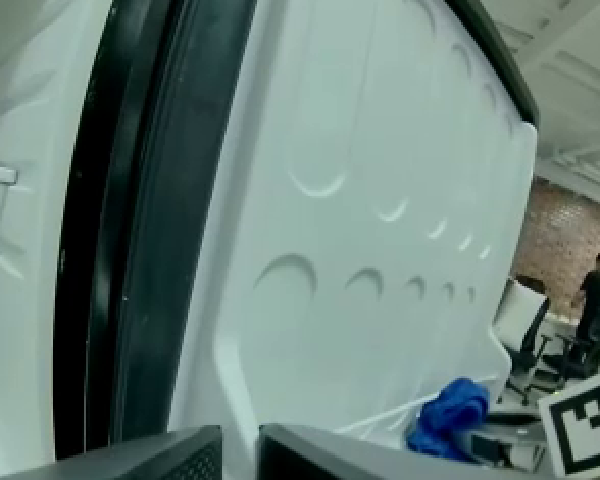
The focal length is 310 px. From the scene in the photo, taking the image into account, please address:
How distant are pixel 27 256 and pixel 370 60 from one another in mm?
193

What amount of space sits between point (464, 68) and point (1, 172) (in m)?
0.301

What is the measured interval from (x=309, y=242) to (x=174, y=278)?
7.0 centimetres

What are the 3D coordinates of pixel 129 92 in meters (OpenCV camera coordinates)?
(-0.054, -0.050, 0.087)

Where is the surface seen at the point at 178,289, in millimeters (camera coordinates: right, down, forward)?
(-43, 17, 103)

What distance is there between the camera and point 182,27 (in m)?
0.088

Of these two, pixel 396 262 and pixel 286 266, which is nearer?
pixel 286 266

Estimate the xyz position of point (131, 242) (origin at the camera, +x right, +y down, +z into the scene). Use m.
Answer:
(-0.055, 0.000, 0.092)

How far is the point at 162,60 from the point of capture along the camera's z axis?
0.087 meters

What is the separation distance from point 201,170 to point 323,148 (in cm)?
6.7

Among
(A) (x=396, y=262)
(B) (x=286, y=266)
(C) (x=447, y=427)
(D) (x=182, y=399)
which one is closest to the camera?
(D) (x=182, y=399)

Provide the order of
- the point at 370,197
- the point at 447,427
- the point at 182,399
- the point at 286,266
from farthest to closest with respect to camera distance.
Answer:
the point at 447,427 → the point at 370,197 → the point at 286,266 → the point at 182,399

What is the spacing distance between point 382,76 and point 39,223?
0.601 feet

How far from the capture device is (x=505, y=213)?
0.312 metres

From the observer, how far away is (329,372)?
182 millimetres

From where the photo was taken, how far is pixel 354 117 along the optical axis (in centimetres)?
15.4

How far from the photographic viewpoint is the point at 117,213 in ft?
0.302

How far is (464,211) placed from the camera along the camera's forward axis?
9.72 inches

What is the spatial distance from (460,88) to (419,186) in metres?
0.089

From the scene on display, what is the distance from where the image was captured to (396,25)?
163 millimetres

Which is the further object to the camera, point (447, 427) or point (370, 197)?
point (447, 427)

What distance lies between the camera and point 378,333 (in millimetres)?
205

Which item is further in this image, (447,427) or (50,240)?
(447,427)
